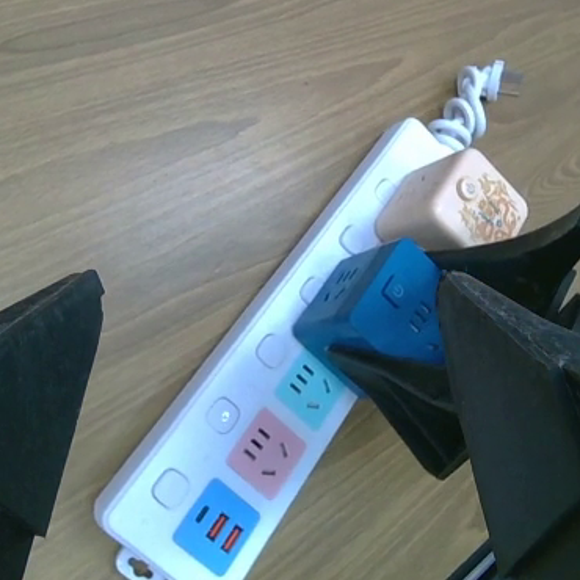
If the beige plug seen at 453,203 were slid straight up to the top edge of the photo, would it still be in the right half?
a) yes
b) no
a
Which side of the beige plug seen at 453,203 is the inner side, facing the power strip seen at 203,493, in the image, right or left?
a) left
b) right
a
